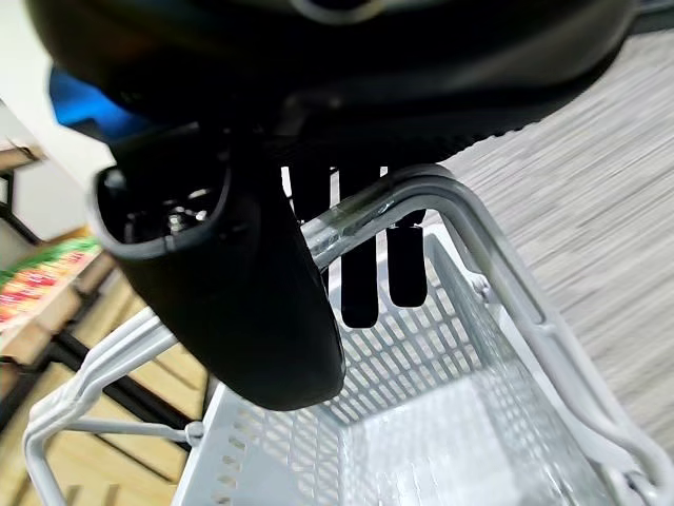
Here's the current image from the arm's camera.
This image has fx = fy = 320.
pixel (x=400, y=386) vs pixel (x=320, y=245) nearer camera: pixel (x=320, y=245)
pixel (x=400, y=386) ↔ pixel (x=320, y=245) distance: 348 mm
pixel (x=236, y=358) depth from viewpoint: 70 mm
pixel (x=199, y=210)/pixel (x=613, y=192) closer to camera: pixel (x=199, y=210)
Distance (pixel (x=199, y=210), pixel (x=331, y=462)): 424 mm
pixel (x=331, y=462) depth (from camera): 395 mm
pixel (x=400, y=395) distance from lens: 393 mm
